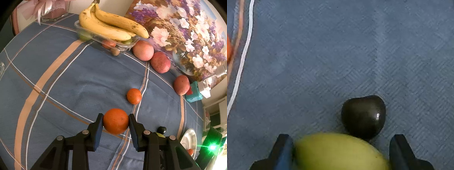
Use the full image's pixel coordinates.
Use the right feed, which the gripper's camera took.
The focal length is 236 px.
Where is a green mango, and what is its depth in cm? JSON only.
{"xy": [343, 169], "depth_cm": 10.3}
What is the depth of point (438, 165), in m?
0.130
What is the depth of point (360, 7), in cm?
17.7
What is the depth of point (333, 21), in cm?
17.4
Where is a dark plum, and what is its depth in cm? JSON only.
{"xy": [363, 115], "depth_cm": 13.0}
